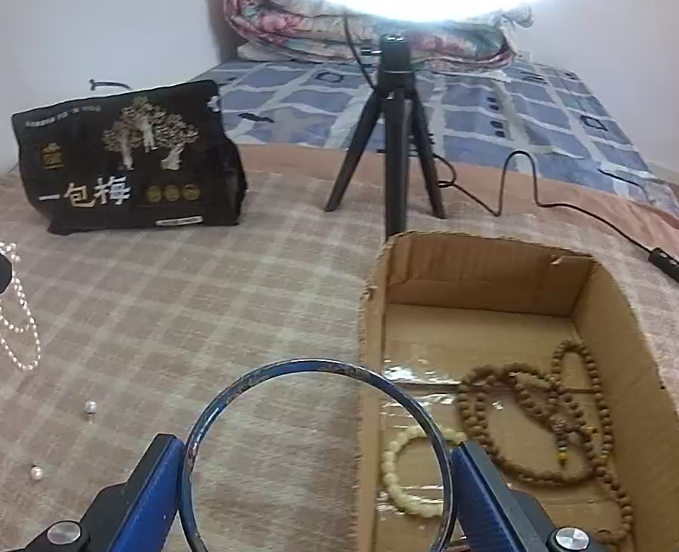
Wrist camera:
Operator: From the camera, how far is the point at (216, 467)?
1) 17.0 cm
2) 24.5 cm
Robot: 2)
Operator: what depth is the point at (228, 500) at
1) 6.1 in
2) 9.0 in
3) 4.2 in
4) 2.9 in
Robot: 2)
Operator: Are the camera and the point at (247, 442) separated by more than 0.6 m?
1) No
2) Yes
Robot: 1)
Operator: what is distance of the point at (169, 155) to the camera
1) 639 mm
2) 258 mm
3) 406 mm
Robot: 3)
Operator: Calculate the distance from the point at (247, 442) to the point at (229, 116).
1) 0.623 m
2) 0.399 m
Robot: 1)
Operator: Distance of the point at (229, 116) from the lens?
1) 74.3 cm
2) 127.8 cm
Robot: 1)
